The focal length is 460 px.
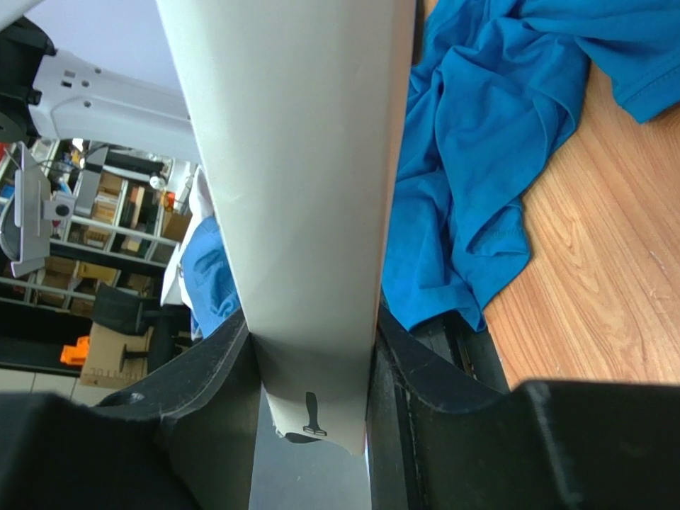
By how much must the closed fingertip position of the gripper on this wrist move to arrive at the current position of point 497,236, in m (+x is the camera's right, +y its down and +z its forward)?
(0.127, -0.031, 0.199)

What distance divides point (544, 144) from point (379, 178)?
0.958 feet

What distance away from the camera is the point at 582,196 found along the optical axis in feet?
1.010

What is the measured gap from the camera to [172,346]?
3425 mm

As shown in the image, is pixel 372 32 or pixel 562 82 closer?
pixel 372 32

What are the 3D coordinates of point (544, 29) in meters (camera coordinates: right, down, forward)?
(0.145, -0.160, 0.331)

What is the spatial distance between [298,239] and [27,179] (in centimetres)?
73.6

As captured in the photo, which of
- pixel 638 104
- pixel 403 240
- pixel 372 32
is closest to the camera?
pixel 372 32

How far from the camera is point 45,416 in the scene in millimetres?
35

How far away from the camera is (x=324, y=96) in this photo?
73 millimetres

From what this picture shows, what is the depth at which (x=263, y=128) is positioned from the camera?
3.05 inches

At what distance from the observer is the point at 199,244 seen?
81.4 cm

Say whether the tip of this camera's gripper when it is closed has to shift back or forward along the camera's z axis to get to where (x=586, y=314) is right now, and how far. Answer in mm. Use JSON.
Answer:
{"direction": "forward", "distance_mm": 138}

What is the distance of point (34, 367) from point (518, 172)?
4.200 meters

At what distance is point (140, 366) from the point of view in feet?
11.932

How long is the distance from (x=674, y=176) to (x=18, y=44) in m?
0.467

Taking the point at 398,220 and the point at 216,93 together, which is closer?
the point at 216,93

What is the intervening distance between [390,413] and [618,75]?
279 millimetres

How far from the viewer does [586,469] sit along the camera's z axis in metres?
0.032

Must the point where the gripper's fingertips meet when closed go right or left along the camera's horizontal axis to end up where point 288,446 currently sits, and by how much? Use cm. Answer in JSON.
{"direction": "left", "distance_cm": 5.3}

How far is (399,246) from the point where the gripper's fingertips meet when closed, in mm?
281

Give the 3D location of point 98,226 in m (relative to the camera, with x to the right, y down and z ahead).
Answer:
(-2.220, -0.262, 4.036)

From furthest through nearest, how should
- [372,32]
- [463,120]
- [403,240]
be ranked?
1. [403,240]
2. [463,120]
3. [372,32]

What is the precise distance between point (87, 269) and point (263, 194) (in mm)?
5117

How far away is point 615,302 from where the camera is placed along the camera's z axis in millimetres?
274

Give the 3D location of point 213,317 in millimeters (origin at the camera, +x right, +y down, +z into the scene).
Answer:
(-215, 107, 763)

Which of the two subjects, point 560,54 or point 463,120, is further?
point 463,120
